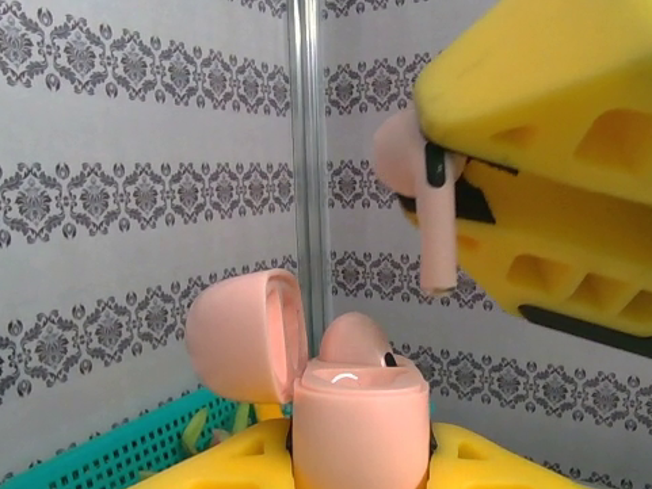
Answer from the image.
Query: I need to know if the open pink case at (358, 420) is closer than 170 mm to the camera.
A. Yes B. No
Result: A
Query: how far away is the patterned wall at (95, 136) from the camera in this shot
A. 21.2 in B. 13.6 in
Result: A
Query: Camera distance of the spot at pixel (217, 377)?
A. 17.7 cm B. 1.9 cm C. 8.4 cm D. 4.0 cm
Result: C
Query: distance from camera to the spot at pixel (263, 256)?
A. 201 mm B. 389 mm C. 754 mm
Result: C
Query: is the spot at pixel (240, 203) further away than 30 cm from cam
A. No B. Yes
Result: B
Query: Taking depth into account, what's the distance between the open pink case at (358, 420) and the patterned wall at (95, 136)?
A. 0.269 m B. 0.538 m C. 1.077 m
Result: B
